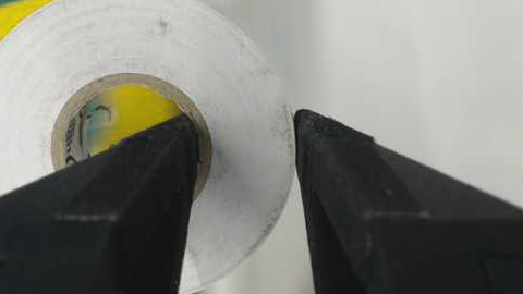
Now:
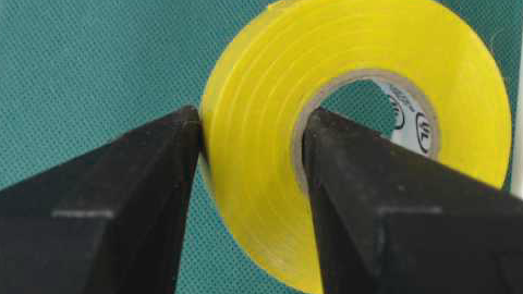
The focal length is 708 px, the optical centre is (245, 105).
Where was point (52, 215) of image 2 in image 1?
on the gripper
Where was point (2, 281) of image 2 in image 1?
on the gripper
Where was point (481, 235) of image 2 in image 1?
on the gripper
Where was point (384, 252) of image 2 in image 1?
on the gripper
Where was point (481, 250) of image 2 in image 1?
on the gripper
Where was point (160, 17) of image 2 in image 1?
out of view
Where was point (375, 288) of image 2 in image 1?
on the gripper
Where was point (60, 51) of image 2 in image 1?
out of view
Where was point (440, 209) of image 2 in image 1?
on the gripper
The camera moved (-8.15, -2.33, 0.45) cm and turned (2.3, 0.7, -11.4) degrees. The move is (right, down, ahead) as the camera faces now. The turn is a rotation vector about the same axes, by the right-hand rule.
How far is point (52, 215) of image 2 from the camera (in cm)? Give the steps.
In image 1: it moves with the camera, so can't triangulate
Estimated depth: about 9.0 cm
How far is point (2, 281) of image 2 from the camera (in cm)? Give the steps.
In image 1: it moves with the camera, so can't triangulate
Estimated depth: about 7.9 cm
